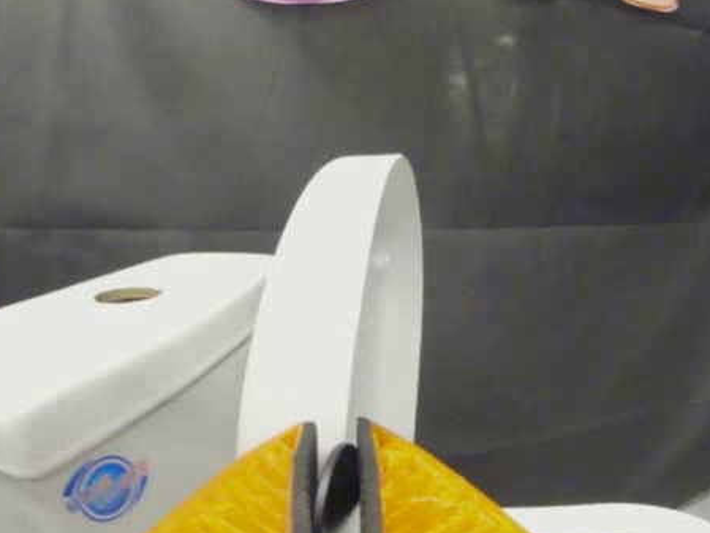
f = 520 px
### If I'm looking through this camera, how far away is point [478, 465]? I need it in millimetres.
approx. 700 mm

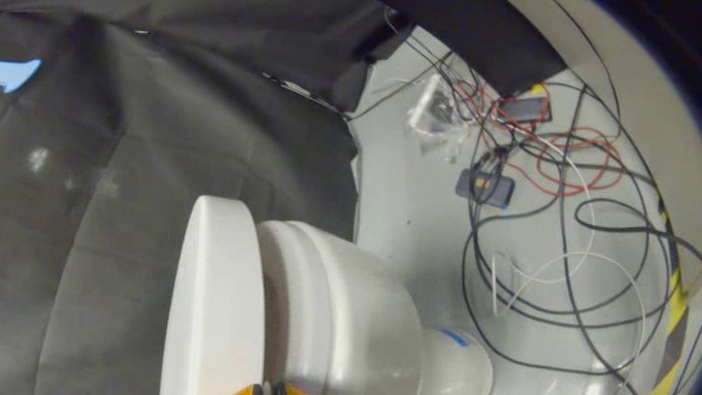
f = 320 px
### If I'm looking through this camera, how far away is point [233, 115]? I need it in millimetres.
approx. 768 mm

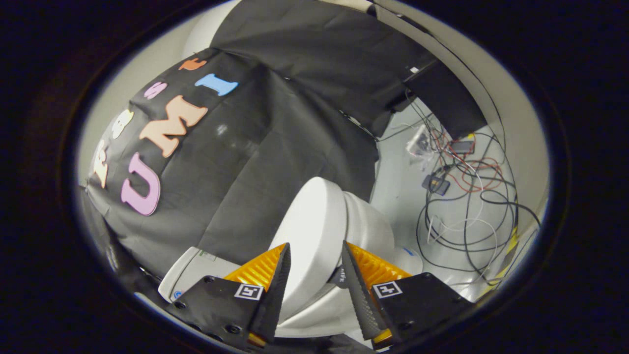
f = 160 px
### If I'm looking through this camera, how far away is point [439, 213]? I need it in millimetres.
approx. 375 mm

